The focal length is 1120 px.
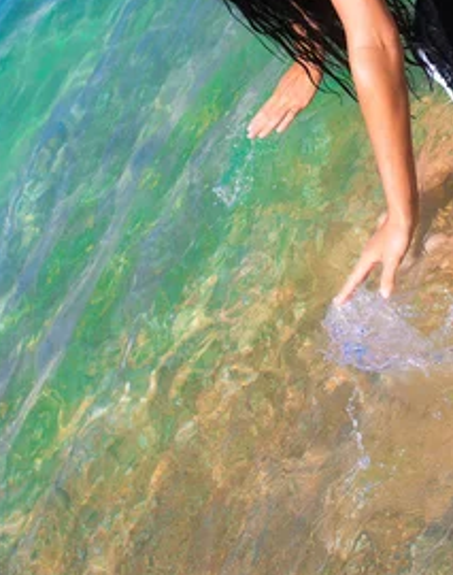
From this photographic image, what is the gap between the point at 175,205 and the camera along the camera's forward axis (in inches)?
208

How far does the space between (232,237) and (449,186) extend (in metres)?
1.10

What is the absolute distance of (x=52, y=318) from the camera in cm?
534

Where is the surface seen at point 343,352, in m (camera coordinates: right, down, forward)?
(0.42, 0.23, 4.06)

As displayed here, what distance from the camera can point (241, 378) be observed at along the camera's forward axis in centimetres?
433

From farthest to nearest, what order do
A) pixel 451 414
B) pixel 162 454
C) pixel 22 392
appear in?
1. pixel 22 392
2. pixel 162 454
3. pixel 451 414

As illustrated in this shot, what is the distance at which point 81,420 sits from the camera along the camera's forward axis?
479cm

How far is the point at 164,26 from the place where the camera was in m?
6.26

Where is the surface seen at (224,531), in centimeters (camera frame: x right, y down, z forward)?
(0, 82, 391)

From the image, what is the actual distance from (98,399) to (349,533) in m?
1.61

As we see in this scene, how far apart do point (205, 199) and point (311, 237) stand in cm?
79

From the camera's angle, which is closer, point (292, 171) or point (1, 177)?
point (292, 171)

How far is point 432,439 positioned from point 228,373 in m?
1.08

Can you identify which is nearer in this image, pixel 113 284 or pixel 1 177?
pixel 113 284

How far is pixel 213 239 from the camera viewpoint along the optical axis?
4956 mm

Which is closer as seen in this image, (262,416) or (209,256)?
(262,416)

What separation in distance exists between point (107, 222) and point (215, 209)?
27.9 inches

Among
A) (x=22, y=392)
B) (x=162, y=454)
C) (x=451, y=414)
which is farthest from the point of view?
(x=22, y=392)

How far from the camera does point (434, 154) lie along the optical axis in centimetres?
428

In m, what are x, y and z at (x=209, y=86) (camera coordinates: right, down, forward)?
(-0.09, -1.03, 5.67)

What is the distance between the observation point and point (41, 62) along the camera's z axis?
22.8 ft

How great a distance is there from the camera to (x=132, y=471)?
4.39 metres

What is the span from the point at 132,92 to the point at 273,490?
2891mm
